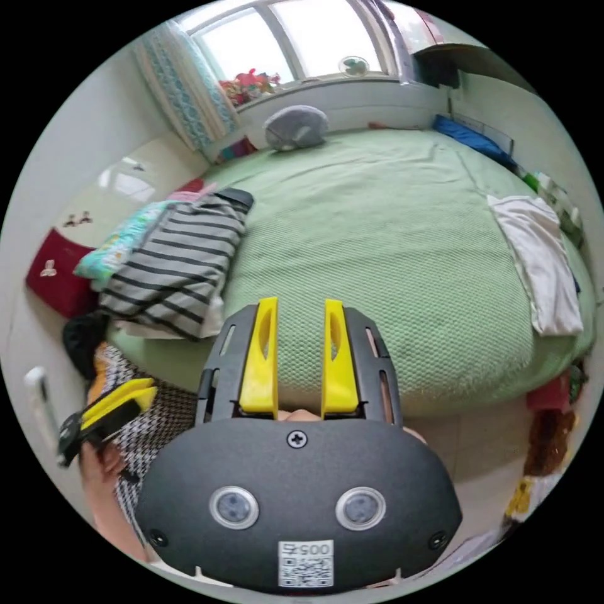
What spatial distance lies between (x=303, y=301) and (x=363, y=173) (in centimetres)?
51.8

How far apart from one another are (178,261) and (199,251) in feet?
0.170

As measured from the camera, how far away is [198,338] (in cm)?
30.1

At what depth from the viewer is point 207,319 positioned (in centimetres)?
31.4

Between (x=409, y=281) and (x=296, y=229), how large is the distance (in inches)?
11.60

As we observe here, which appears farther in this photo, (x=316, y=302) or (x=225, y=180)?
(x=225, y=180)

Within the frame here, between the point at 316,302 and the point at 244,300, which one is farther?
the point at 244,300

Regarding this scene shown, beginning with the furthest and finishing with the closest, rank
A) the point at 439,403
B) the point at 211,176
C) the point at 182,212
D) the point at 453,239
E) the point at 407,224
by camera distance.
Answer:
1. the point at 211,176
2. the point at 182,212
3. the point at 407,224
4. the point at 453,239
5. the point at 439,403

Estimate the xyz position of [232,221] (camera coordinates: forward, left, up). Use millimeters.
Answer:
(392, 182, 210)

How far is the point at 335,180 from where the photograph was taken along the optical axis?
50.2 centimetres

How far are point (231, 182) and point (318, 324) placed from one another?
42.46 inches

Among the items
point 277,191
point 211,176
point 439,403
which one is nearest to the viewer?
point 439,403

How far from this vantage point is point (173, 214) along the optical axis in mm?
373

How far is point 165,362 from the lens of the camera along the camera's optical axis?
392 mm

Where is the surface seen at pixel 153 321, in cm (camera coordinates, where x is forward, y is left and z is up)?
(27.4, 30.4, -3.3)

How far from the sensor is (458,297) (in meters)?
0.224

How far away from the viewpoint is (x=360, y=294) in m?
0.280

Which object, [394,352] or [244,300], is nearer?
[394,352]

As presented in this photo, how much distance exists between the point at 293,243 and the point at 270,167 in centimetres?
78.7

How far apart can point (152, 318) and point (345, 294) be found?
1.232 feet

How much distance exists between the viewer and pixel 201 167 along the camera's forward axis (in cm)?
123.6

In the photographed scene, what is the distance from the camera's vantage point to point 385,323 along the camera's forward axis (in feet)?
0.801

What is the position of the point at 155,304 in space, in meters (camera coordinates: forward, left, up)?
(0.280, 0.304, 0.001)
